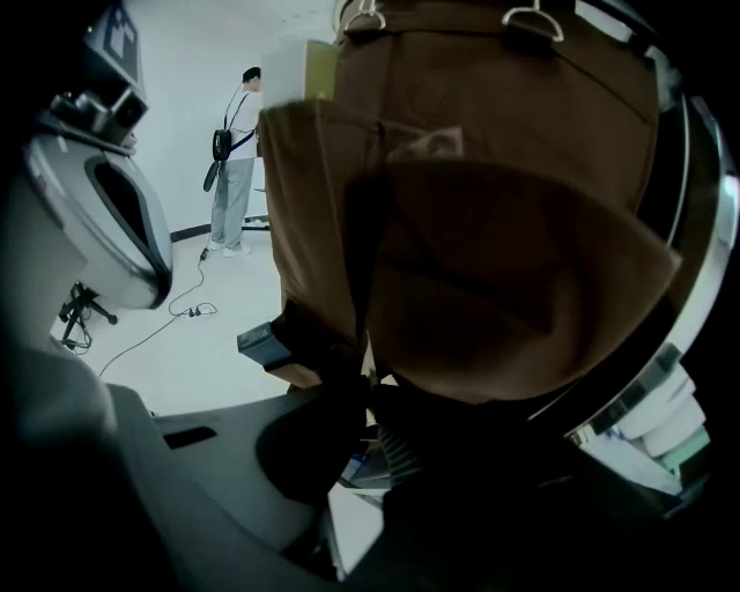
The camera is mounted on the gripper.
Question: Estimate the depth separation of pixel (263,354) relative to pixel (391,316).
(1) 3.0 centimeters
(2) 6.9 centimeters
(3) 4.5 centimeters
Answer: (1)

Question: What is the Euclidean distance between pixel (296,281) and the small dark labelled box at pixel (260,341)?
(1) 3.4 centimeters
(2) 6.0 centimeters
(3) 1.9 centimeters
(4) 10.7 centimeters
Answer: (2)

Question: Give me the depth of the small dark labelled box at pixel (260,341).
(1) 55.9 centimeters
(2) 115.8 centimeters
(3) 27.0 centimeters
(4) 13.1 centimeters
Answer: (4)

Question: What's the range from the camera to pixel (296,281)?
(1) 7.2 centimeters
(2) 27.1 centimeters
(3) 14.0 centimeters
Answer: (3)

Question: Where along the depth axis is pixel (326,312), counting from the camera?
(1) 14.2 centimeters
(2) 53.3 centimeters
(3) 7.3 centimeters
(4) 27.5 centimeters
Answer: (1)

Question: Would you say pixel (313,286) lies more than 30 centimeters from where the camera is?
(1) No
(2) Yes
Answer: (1)

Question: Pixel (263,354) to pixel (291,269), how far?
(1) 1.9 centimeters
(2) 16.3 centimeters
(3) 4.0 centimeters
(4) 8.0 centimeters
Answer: (4)

